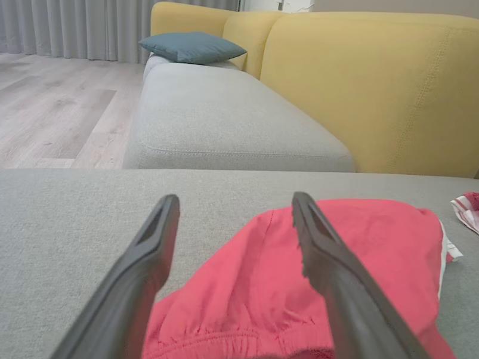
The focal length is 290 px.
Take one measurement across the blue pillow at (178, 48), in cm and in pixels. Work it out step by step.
Actual size ≈ 58.5 cm
Opposite edges: (144, 48), (241, 48)
Size in the image = 241 - 144 = 97 px
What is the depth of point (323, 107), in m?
0.958
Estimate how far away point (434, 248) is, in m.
0.250
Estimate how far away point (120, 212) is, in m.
0.334
